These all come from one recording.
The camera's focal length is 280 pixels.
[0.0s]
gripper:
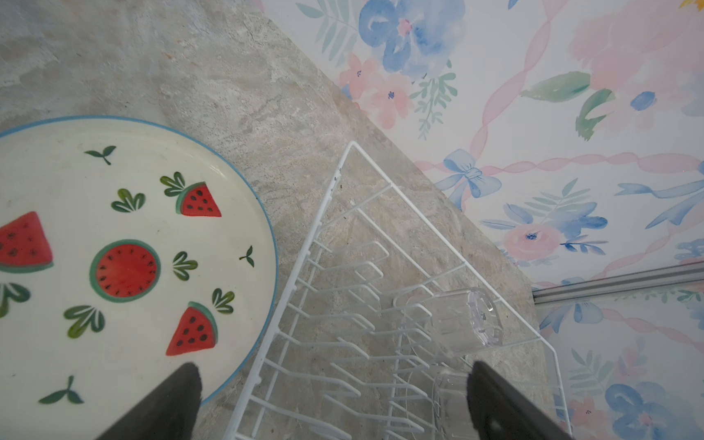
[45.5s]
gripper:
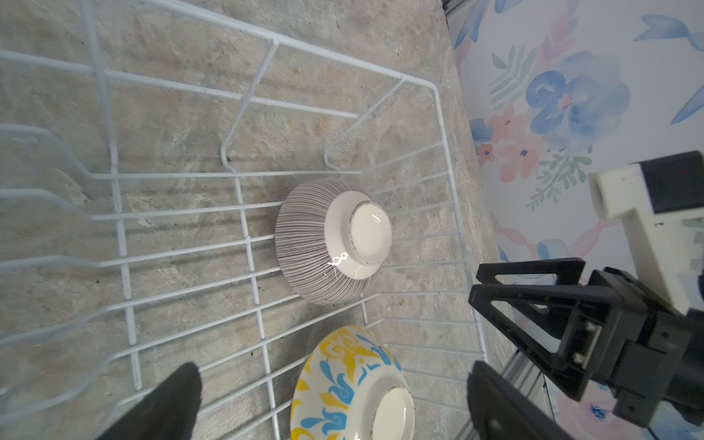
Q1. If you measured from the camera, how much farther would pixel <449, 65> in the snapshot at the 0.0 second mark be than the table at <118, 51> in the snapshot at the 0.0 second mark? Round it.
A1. ~20 centimeters.

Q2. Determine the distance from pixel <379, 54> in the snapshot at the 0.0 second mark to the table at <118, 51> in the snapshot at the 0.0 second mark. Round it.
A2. ~35 centimeters.

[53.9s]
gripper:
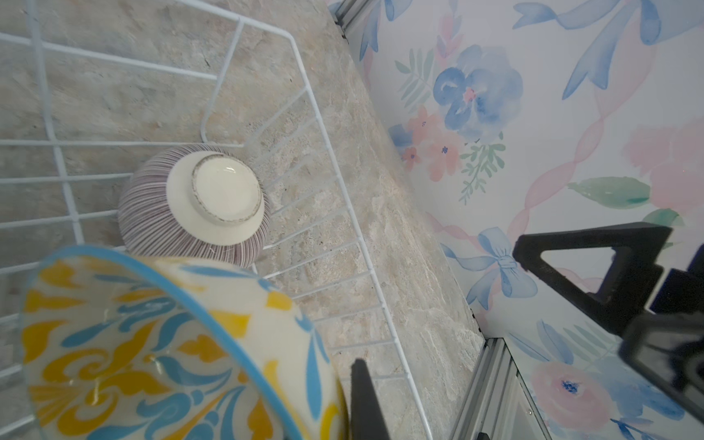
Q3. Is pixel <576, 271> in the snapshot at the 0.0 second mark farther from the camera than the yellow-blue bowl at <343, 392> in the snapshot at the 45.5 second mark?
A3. Yes.

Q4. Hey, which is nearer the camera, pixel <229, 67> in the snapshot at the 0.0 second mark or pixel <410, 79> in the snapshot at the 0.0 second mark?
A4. Pixel <229, 67> in the snapshot at the 0.0 second mark.

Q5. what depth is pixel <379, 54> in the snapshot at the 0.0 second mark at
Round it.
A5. ~45 centimeters.

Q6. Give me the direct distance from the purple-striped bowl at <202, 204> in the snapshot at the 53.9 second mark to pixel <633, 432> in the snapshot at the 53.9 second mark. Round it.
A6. ~78 centimeters.

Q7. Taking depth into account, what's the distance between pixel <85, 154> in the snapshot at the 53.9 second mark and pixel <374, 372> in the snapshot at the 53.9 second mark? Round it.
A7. ~35 centimeters.

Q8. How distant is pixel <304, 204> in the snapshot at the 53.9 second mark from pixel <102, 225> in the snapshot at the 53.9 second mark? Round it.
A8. ~20 centimeters.

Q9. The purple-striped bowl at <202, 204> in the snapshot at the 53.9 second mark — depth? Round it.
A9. ~17 centimeters.

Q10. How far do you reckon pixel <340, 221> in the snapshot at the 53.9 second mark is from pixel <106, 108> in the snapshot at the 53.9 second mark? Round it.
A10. ~26 centimeters.

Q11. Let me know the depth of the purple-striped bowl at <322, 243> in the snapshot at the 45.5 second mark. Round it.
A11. ~21 centimeters.

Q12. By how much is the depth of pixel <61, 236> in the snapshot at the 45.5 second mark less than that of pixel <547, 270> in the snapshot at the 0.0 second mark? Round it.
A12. 64 centimeters.

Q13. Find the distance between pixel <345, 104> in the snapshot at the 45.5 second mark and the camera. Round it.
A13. ~34 centimeters.

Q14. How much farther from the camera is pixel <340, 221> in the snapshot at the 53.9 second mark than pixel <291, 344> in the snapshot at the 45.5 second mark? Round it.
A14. 13 centimeters.

